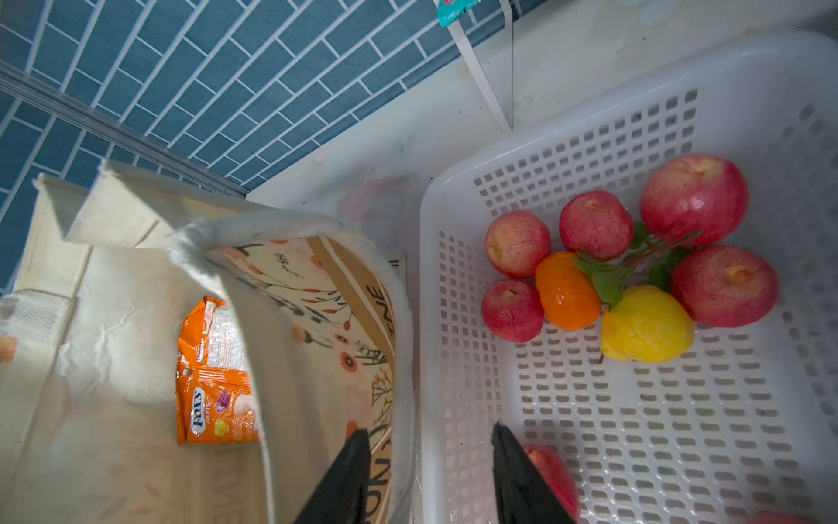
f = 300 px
Claim one: the orange packet near (x=216, y=405) sits left of the yellow fruit near (x=647, y=328). Claim two: the orange packet near (x=216, y=405) sits right of the yellow fruit near (x=647, y=328). Which claim is true, the second claim or the first claim? Answer: the first claim
Which side border of the image, left or right, has more space between it and the orange packet near (x=216, y=405)? Answer: right
Suppose a fan blew on the yellow fruit near (x=647, y=328) from the side that faces the centre of the picture. Which way would it get pushed, left or right? Answer: right
